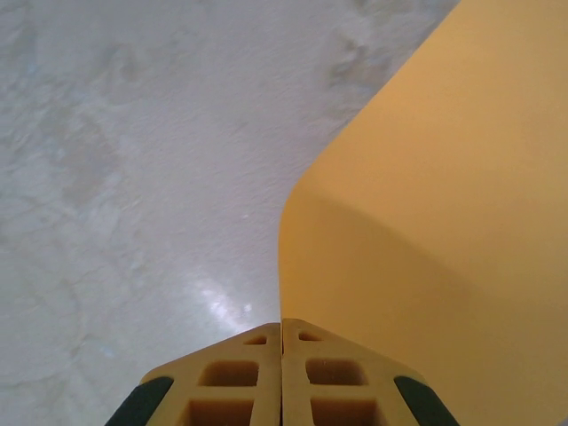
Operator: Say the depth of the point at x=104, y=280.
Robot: ~6.6 inches
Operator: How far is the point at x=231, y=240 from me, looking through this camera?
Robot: ~5.6 inches
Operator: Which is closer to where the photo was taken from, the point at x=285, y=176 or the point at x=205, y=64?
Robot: the point at x=285, y=176
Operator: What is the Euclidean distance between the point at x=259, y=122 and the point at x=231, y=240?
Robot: ~2.0 inches
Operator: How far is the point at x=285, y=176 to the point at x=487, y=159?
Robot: ~2.7 inches
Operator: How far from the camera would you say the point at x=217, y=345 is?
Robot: ~3.0 inches
